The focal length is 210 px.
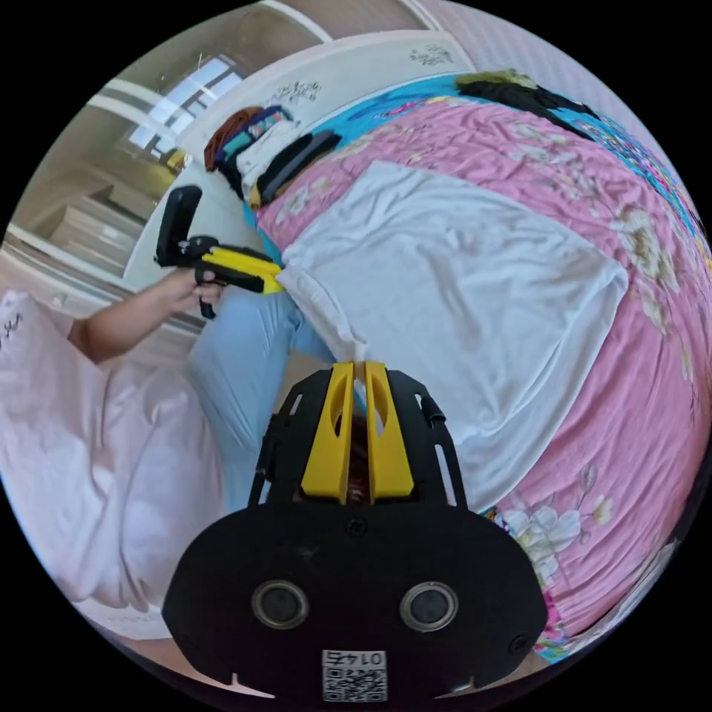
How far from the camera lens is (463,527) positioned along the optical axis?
4.1 centimetres

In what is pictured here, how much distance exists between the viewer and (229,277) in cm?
21.3

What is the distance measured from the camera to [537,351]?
0.172 meters

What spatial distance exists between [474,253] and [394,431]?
0.260m

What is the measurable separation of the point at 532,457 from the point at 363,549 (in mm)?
219

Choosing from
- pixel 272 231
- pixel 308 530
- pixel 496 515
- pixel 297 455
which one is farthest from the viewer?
pixel 272 231

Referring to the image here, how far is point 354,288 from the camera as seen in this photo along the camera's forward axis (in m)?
0.305

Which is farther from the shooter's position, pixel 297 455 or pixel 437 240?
pixel 437 240

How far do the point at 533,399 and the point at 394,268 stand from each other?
237 millimetres

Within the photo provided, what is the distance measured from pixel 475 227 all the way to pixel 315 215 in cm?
35.9

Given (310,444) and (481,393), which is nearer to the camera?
(310,444)

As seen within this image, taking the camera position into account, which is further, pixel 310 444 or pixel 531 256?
pixel 531 256

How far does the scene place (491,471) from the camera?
17.9 centimetres

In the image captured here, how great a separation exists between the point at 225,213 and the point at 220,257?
127.5cm

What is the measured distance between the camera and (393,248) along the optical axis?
281mm

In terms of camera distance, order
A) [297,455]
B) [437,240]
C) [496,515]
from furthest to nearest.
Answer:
[437,240] > [496,515] > [297,455]

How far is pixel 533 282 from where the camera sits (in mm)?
186

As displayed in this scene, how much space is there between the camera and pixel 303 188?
1.556ft

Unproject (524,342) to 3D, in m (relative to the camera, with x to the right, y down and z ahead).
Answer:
(0.179, -0.022, 0.180)

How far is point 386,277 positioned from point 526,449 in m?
0.273

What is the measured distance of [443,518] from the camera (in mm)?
44

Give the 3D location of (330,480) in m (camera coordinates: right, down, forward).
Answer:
(-0.008, 0.038, 0.060)

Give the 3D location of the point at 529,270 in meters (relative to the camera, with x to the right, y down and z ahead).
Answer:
(0.214, -0.114, 0.190)
